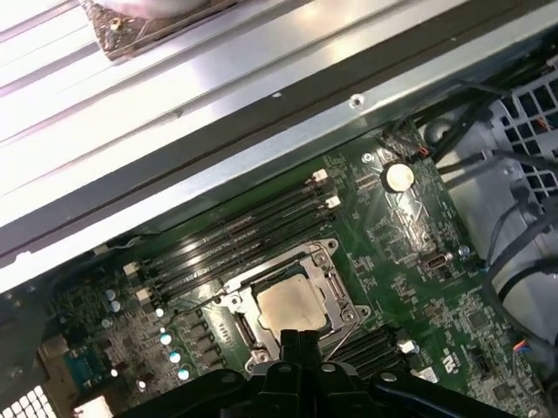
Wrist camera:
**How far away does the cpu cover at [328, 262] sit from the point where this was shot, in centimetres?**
25

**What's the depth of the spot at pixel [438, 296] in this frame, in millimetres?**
258

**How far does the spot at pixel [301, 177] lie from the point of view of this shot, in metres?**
0.26

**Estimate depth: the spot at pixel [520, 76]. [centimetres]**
24

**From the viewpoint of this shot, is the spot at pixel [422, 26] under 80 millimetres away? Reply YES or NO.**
NO

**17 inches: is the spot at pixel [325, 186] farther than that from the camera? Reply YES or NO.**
NO

